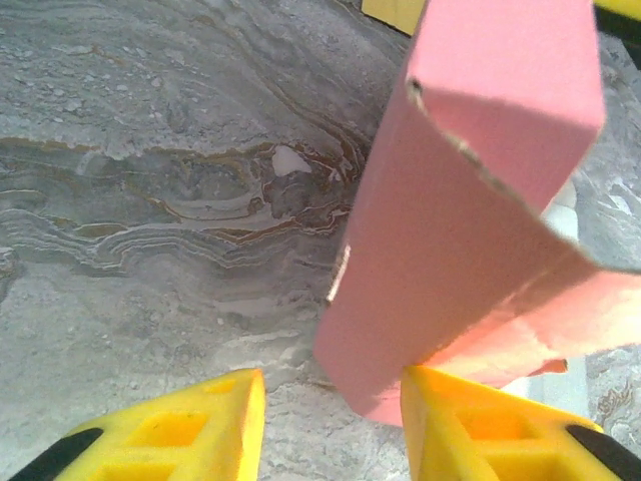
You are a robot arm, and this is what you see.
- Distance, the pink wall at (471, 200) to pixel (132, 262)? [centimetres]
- 14 cm
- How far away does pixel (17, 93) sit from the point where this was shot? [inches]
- 6 in
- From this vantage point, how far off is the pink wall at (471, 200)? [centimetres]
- 5 cm
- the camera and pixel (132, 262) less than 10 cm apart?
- No
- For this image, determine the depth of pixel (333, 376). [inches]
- 6 in
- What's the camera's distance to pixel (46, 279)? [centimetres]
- 13 cm
